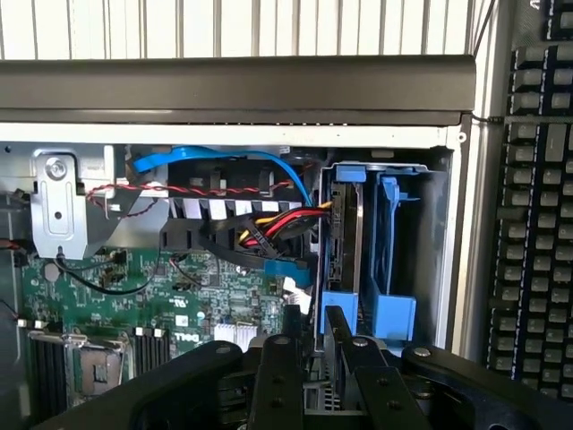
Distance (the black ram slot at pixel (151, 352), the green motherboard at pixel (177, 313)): 5.4 centimetres
